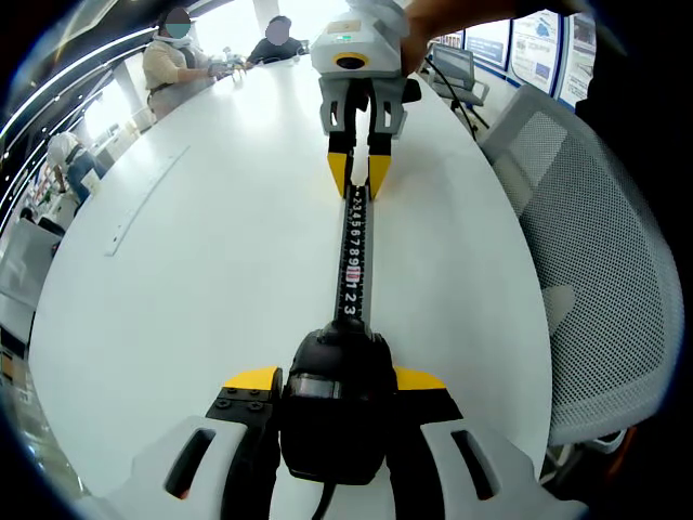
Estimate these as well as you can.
Camera-wise, the surface at [498, 169] or the black tape measure case at pixel [334, 418], which is closer?
[A] the surface at [498, 169] [B] the black tape measure case at pixel [334, 418]
B
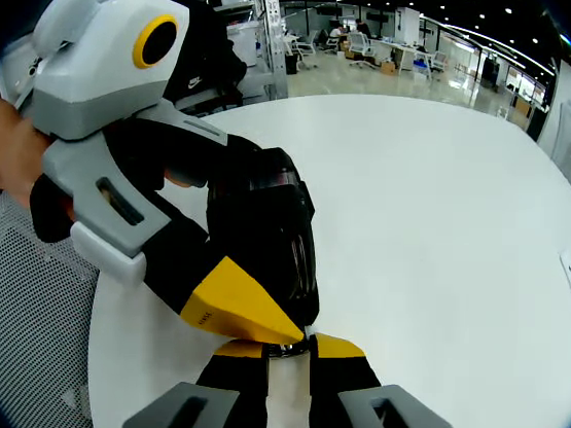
Camera-wise, the case at pixel [262, 227] or the surface at [335, 76], which is closer?
[A] the surface at [335, 76] [B] the case at pixel [262, 227]
B
